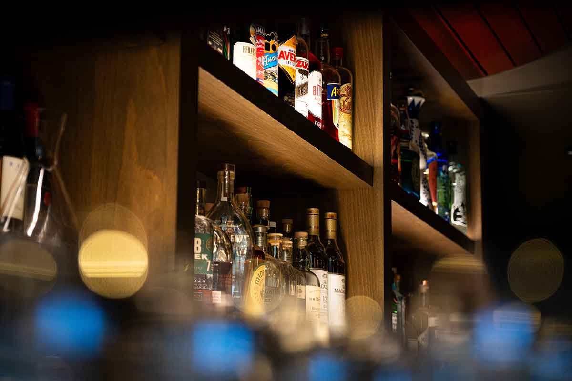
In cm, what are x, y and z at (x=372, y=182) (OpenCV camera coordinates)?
(20, -2, 169)

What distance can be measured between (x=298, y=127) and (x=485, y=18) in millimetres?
1227

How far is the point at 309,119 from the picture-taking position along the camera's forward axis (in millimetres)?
1516

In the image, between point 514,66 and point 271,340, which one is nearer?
point 271,340

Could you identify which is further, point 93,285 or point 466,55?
point 466,55

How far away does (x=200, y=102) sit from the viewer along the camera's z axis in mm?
1097

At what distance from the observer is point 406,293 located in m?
2.69

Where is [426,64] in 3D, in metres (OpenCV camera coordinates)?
(0.42, -0.38, 2.20)

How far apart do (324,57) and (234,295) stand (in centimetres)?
72

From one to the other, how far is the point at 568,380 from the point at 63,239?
90.4 inches

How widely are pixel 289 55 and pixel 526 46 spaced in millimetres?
1350

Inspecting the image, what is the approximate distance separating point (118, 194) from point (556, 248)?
2.44m

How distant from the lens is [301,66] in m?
1.53

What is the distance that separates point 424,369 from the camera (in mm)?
2189

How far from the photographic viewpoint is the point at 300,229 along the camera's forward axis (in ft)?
5.64

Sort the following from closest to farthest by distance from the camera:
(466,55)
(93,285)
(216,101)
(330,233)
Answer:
(93,285) → (216,101) → (330,233) → (466,55)

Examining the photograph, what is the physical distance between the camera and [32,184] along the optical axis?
2.81 feet

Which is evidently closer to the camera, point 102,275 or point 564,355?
point 102,275

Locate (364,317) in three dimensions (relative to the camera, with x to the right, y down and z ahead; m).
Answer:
(0.18, 0.28, 1.66)

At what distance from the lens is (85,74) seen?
892 millimetres

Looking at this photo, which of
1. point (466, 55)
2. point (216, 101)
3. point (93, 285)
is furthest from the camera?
point (466, 55)

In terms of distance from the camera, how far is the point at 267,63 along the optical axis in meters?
1.40

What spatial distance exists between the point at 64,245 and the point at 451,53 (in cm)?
196
